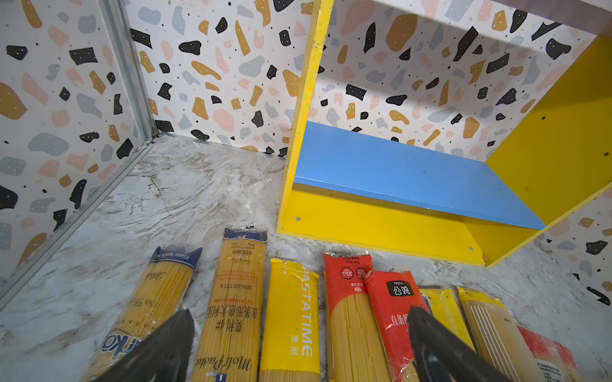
Along the gripper's pointing direction, the gold blue-capped packet at x=235, y=298 lies ahead of the fingertips by 0.158 m.
The PASTATIME packet at x=291, y=314 lies roughly 0.241 m from the fingertips.
With respect to the fingers, the gold blue-capped packet at x=235, y=298 is located on the left.
